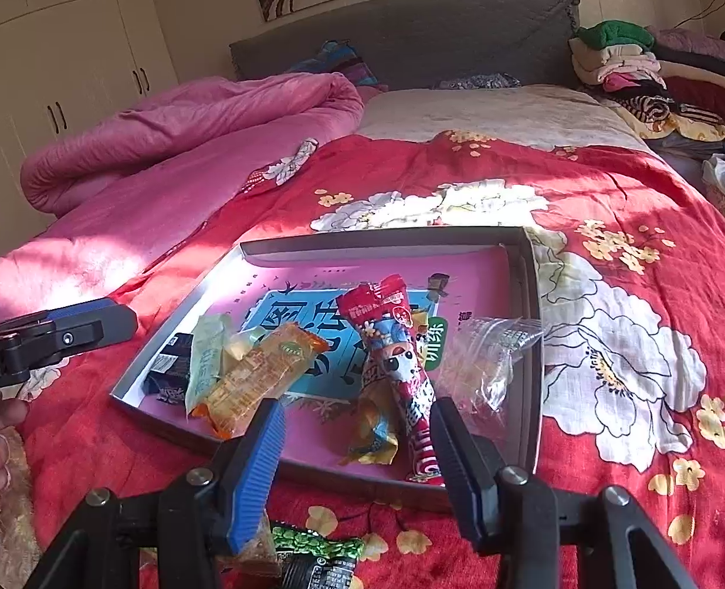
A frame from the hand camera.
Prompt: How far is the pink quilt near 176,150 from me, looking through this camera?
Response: around 28.8 in

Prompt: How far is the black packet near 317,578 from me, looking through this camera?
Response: around 5.0 in

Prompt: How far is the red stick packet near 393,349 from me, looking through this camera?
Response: around 6.9 in

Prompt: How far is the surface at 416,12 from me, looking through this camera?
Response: around 59.5 in

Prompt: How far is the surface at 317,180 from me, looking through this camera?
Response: around 22.6 in

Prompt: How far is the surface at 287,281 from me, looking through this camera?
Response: around 14.0 in

